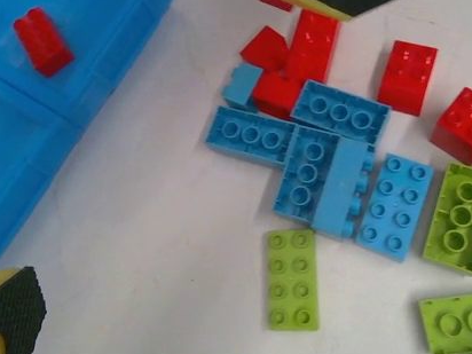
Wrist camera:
Question: Considering only the image, should the lime green lego at x=292, y=260 be slid left or right to align with the gripper?
Answer: Left

Question: Along the camera's axes, how far is it from the lime green lego at x=292, y=260 to the light blue lego at x=392, y=215 in each of left/right, up/down and forward/back?
Answer: 6.3 centimeters right / 3.3 centimeters up / 1.4 centimeters back

Question: Gripper stays still; the blue brick at x=323, y=107 moves. Left or right in the image to align?
Answer: Left

Question: Is it true that advancing the gripper 60 centimeters would make its fingertips undershoot the blue brick at x=323, y=107?
Answer: Nope

